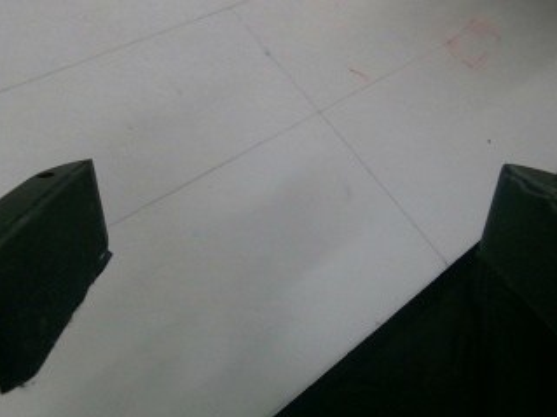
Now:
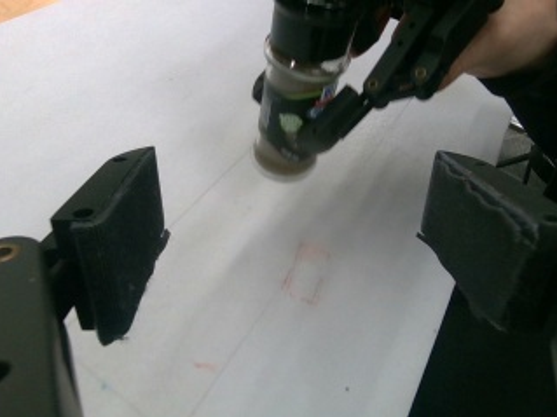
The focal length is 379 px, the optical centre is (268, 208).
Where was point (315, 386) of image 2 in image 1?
[459, 127]
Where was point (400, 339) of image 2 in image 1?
[555, 127]
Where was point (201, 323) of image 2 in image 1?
[362, 43]
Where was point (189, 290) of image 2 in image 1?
[355, 15]
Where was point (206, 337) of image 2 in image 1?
[364, 54]
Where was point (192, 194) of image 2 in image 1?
out of view
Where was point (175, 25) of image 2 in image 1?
out of view
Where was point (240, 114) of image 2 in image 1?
out of view
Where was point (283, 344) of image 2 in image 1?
[436, 86]
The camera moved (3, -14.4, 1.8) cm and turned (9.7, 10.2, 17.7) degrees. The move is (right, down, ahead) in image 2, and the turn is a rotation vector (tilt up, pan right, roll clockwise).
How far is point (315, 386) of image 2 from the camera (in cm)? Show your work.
In image 1: (459, 127)
Lens distortion: small
With the camera's turn undone = (459, 127) rotated by (-9.7, -10.2, -17.7) degrees = (357, 155)
Disparity in y = 155 − 386 = -231 px
Pixels from centre = 155 − 208 = -53 px
Depth = (focal length × move down − pixels from centre × move ahead) ÷ disparity = (379 × (-14.4) − (-53) × 1.8) ÷ (-231) = (-5457.6 − (-95.4)) ÷ (-231) = -5362.2 ÷ (-231) = 23.2 cm
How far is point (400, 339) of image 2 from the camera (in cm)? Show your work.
In image 1: (555, 127)
Lens distortion: small
With the camera's turn undone = (555, 127) rotated by (-9.7, -10.2, -17.7) degrees = (431, 134)
Disparity in y = 134 − 339 = -205 px
Pixels from centre = 134 − 208 = -74 px
Depth = (focal length × move down − pixels from centre × move ahead) ÷ disparity = (379 × (-14.4) − (-74) × 1.8) ÷ (-205) = (-5457.6 − (-133.2)) ÷ (-205) = -5324.4 ÷ (-205) = 26.0 cm
